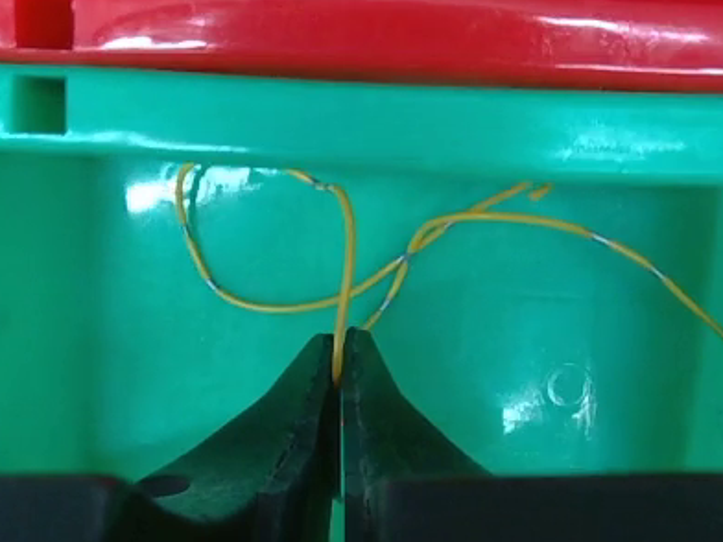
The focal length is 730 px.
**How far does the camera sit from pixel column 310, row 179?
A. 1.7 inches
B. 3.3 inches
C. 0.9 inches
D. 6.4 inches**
D.

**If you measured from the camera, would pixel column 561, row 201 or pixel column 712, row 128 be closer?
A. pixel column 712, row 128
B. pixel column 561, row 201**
A.

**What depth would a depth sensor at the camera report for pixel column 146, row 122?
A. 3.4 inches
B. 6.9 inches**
A.

